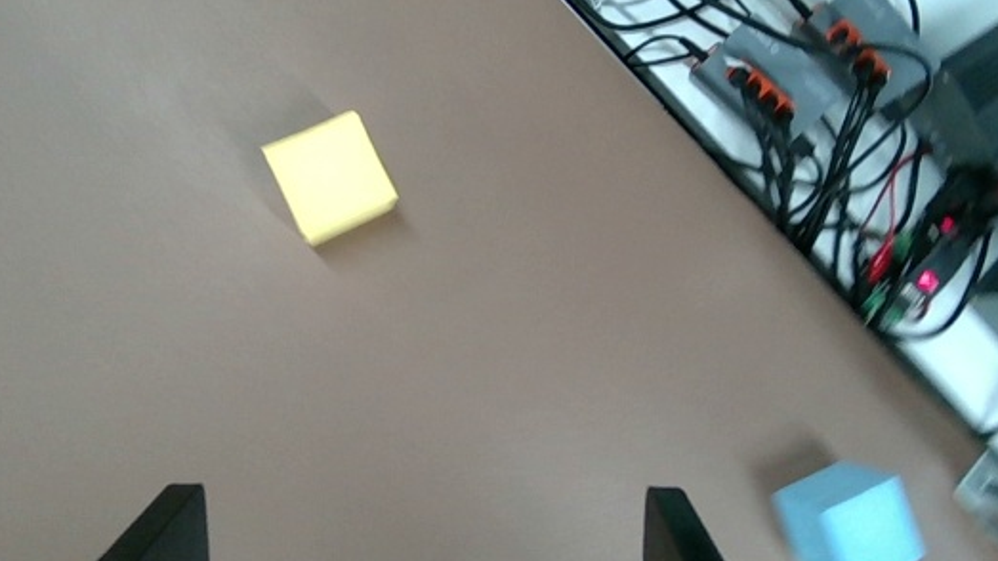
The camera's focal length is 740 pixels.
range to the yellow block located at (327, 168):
46.4 centimeters
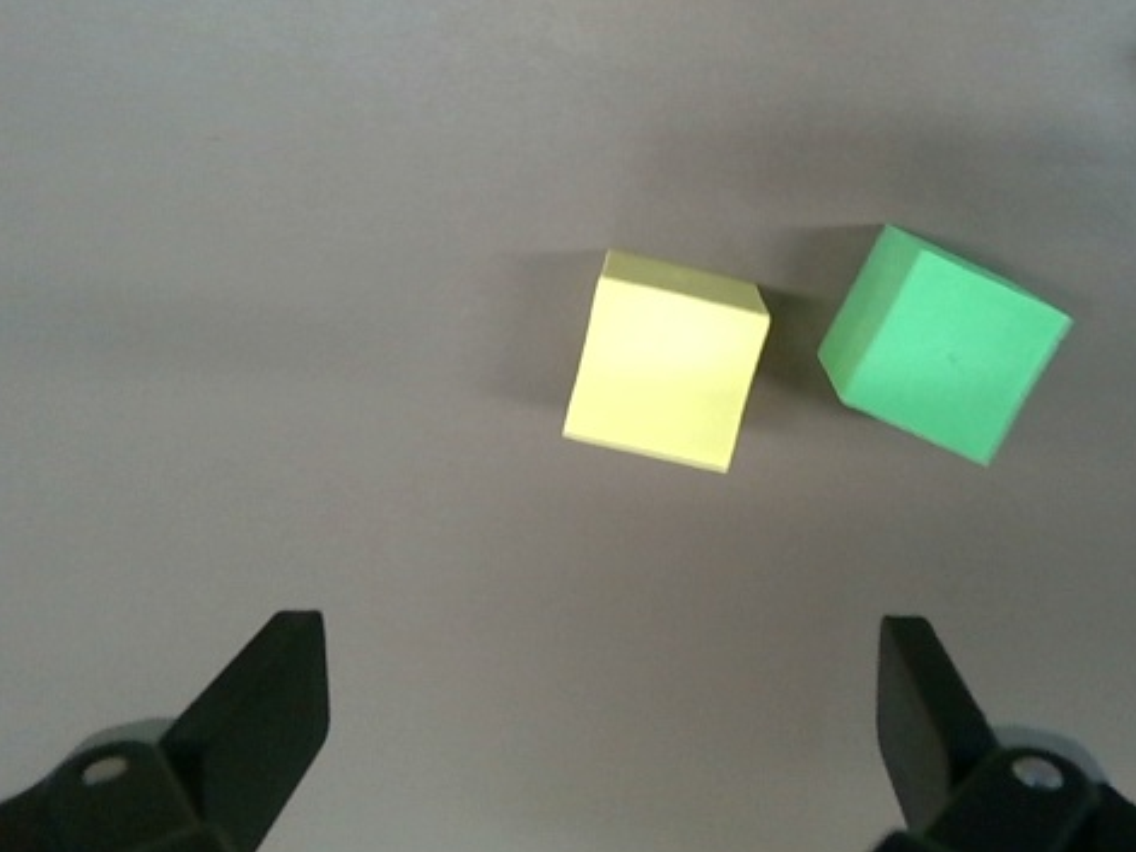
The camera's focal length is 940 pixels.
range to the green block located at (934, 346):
33.2 centimeters
